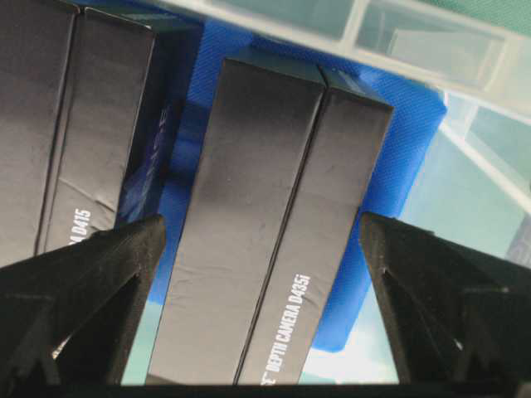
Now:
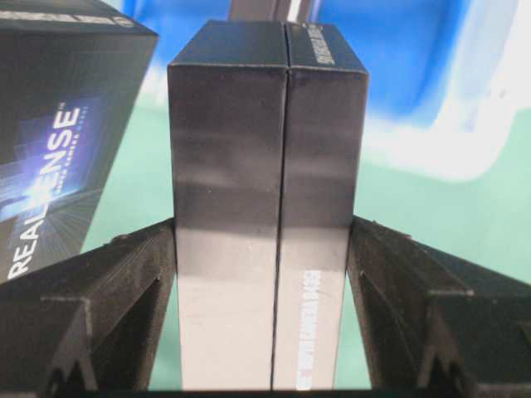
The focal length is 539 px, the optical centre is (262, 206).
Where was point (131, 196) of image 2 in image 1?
out of view
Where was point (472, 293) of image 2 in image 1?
on the gripper
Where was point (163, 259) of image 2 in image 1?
on the gripper
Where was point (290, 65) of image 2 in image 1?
moved
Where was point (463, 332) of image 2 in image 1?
on the gripper
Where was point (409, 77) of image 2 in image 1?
hidden
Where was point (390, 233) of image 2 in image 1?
on the gripper
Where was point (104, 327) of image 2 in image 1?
on the gripper
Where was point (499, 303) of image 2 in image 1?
on the gripper
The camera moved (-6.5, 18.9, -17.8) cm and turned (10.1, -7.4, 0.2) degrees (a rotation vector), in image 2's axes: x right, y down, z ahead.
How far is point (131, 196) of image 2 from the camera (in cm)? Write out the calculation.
Match in image 1: out of view, so can't triangulate
Depth by eye ≈ 53.1 cm
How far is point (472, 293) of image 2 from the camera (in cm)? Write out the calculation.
Match in image 1: it moves with the camera, so can't triangulate
Depth by eye ≈ 9.1 cm
